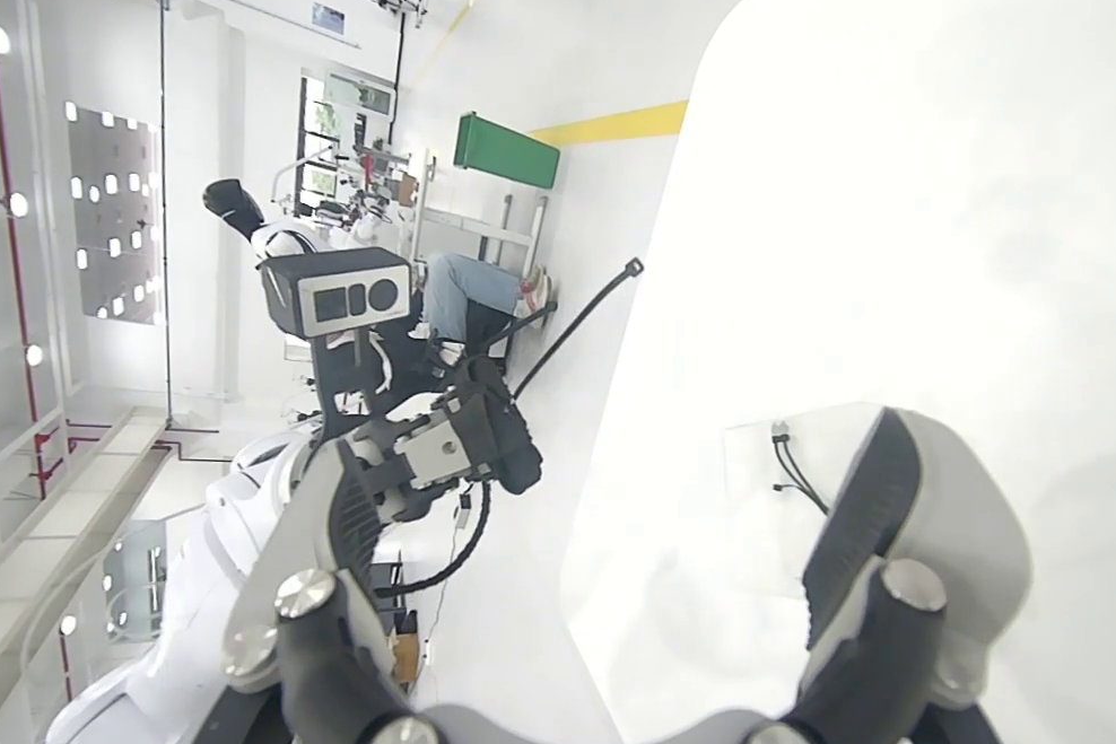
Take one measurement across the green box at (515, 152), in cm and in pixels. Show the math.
Real size: about 49.4 cm
Edge pixels: (458, 137), (557, 163)
Apparent size = sqrt((557 - 458)^2 + (163 - 137)^2) = 102 px
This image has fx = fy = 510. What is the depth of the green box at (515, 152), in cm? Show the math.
Distance = focal length * real size / apparent size = 510 * 49.4 / 102 = 247.0 cm
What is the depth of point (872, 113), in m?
0.279
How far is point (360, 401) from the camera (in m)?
0.318
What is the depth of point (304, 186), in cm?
563.9
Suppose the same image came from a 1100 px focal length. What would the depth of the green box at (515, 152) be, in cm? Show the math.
Distance = focal length * real size / apparent size = 1100 * 49.4 / 102 = 532.7 cm
